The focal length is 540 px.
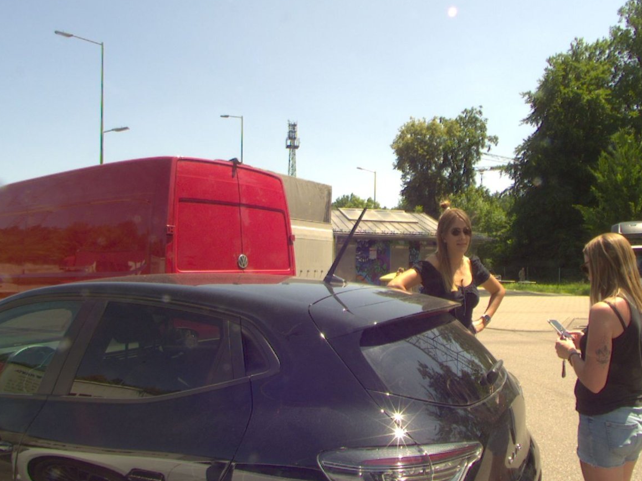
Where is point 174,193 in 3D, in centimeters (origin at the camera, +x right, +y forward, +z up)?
(-133, 500, 41)

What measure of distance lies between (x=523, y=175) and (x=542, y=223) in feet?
15.7

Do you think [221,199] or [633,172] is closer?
[221,199]

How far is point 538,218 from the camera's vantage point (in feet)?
172

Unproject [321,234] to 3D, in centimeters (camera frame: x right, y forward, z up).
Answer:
(1, 930, 9)

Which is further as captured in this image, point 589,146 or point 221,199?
point 589,146

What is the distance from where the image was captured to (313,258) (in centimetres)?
910

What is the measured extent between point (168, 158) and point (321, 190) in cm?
454

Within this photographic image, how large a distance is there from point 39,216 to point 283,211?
281cm

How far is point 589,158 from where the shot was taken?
50.8m

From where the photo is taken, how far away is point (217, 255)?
17.4 ft

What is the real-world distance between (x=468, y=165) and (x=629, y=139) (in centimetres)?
3149

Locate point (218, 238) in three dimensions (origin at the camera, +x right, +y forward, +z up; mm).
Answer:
(-998, 5318, 12)

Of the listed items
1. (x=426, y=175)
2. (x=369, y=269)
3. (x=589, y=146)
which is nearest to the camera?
(x=369, y=269)

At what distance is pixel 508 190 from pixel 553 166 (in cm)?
667

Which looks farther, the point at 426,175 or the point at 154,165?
the point at 426,175

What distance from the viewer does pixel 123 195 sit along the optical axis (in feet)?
17.6

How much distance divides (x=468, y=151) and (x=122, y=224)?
61950mm

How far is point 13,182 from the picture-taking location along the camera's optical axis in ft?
22.6

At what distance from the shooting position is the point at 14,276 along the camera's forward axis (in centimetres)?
647

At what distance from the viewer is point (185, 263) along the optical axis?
5.04 metres

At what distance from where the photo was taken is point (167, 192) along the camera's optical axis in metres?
5.00

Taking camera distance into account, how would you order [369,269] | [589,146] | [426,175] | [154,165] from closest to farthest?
[154,165] → [369,269] → [589,146] → [426,175]
